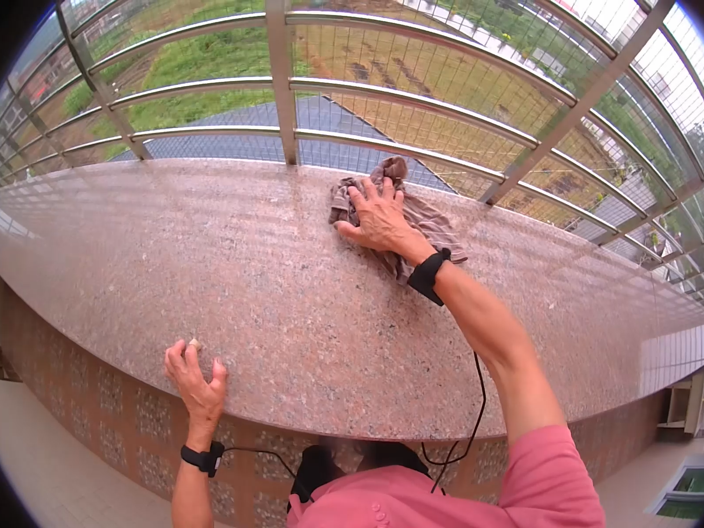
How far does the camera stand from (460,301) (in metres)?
0.32

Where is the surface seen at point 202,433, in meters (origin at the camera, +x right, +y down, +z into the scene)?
(-0.228, 0.248, 0.300)

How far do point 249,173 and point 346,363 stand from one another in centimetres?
39.7

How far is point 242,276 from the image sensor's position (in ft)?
1.40

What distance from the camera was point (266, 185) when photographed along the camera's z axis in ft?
1.60

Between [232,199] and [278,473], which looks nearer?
[232,199]

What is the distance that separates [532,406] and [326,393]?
29.2 centimetres

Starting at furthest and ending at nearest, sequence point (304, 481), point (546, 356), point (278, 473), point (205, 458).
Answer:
point (278, 473) → point (304, 481) → point (546, 356) → point (205, 458)

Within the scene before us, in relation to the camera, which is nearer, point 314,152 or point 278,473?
point 314,152

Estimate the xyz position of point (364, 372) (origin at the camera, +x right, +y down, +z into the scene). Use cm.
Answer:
(1.8, 16.6, 39.4)

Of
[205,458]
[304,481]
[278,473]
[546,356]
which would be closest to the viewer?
[205,458]

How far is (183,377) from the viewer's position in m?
0.32

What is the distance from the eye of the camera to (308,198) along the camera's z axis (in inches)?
18.93

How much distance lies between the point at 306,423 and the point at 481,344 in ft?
0.93

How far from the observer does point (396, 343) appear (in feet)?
1.35

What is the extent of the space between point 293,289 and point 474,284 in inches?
10.66

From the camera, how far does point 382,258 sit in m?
0.45

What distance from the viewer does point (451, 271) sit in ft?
1.09

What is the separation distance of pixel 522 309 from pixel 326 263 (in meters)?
0.38

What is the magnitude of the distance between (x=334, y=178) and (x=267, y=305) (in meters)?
0.26

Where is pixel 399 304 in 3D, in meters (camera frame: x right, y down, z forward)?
(0.077, 0.066, 0.432)

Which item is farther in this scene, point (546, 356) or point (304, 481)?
point (304, 481)

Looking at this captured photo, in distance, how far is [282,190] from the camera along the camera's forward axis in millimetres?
485
